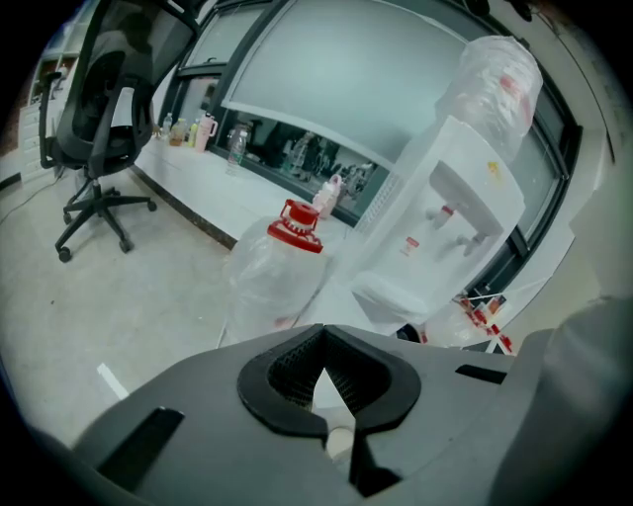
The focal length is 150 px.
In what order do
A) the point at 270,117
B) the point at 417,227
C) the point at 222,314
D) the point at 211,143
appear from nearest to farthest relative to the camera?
1. the point at 417,227
2. the point at 222,314
3. the point at 270,117
4. the point at 211,143

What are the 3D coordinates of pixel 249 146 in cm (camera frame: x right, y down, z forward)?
(-51.2, -76.5, 91.2)

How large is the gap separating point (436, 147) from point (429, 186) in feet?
0.251

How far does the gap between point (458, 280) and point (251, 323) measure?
1.870 ft

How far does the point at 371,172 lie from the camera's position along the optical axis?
2.639ft

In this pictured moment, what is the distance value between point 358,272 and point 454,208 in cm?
24.0

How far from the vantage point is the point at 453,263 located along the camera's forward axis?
0.296 m

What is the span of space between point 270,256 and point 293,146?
0.891 m

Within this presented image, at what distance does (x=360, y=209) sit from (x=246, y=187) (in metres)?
0.672

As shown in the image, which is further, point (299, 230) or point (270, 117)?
point (270, 117)

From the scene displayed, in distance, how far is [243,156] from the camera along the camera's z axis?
2.963 ft

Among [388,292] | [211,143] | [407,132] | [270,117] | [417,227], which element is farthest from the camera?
[211,143]

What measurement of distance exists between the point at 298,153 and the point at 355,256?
2.834 ft

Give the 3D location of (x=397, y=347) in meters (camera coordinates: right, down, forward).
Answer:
(0.039, 0.049, 0.064)

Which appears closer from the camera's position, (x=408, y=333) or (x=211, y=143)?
(x=408, y=333)

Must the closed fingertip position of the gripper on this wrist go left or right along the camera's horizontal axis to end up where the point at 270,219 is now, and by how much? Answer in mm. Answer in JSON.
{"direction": "left", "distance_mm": 126}

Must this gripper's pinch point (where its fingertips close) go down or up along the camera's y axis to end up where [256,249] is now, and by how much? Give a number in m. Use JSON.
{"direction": "up", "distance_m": 0.056}

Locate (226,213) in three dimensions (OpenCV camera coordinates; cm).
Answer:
(-48.2, -19.2, 69.7)

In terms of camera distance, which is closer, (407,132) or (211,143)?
(407,132)

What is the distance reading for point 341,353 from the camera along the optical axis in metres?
0.079

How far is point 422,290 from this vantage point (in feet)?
1.141

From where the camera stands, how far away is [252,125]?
2.739 ft

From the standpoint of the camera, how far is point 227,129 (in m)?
0.877

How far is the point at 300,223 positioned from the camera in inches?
12.63

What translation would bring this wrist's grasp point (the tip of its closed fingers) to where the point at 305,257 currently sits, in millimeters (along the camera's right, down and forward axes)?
(-40, -39, 217)

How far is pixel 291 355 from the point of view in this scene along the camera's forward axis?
6.7cm

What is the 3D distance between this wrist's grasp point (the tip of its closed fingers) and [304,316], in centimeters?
39.7
